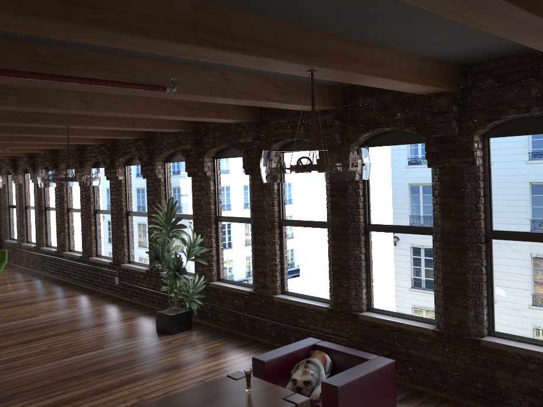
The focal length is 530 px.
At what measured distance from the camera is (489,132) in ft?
17.1

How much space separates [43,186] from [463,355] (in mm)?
5388

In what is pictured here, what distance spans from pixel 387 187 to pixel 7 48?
419cm

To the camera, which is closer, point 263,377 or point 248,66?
point 248,66

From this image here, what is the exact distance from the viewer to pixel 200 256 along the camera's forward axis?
858 cm

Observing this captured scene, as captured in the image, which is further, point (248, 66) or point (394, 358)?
point (394, 358)

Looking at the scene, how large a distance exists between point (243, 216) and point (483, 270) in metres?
3.78

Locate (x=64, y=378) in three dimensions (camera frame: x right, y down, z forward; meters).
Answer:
(-2.51, 2.11, 6.40)

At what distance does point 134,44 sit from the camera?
2.90 meters

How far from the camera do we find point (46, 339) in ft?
26.2

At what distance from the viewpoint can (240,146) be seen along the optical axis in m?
7.64

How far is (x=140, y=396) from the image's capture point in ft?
19.1

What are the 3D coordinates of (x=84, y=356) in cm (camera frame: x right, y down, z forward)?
(-254, 207, 718)

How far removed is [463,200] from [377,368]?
186 centimetres

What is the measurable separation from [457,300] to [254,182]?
10.7ft

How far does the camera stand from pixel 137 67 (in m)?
4.36

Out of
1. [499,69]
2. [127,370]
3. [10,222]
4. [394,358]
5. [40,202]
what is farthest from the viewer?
[10,222]

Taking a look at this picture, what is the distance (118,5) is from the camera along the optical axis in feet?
8.70

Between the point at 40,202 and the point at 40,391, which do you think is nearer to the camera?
the point at 40,391

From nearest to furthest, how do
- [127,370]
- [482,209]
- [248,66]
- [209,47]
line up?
[209,47]
[248,66]
[482,209]
[127,370]

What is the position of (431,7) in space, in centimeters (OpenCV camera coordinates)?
(75, -92, 244)

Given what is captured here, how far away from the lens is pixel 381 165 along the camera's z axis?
6.20 metres

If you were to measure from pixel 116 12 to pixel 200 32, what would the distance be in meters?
0.53
